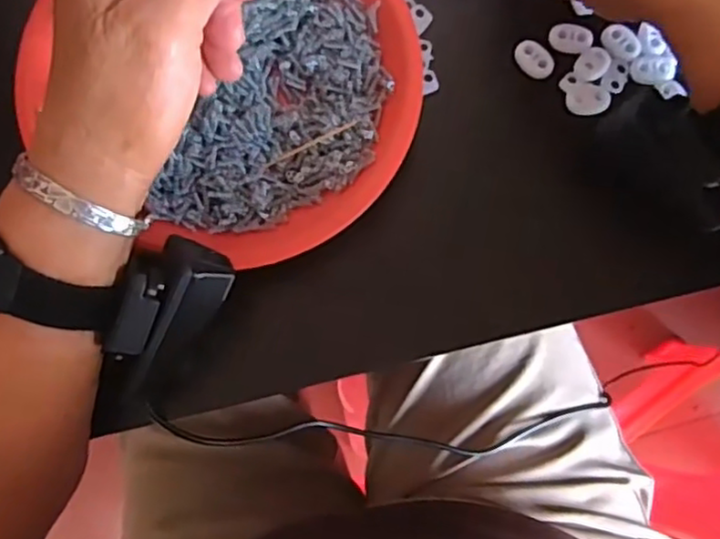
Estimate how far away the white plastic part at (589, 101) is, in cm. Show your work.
Edge pixels: (564, 99), (611, 99)
Actual size ≈ 2.5 cm
Size in the image = 611 - 564 = 47 px
Focal length ≈ 670 px
Distance from the camera = focal length × actual size / size in the image = 670 × 2.5 / 47 = 35.6 cm
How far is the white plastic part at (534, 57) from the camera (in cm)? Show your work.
Edge pixels: (518, 44), (549, 76)
Actual size ≈ 2.4 cm
Size in the image = √((549 - 518)² + (76 - 44)²) = 45 px
Distance from the camera = focal length × actual size / size in the image = 670 × 2.4 / 45 = 35.7 cm
